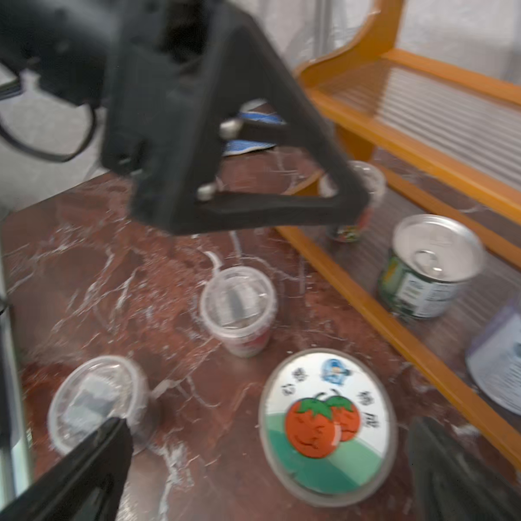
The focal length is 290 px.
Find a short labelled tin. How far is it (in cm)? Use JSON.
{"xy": [437, 252], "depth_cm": 26.4}
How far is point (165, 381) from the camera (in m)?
0.291
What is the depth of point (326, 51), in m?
0.683
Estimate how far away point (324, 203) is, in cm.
11.5
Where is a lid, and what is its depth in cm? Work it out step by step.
Location: (327, 417)
Opposite edges: (259, 427), (397, 427)
Size in pixels = 397 - 259 = 138 px
Actual size: about 8.3 cm
Distance = focal length * actual size / size in pixels = 290 * 8.3 / 138 = 17.4 cm
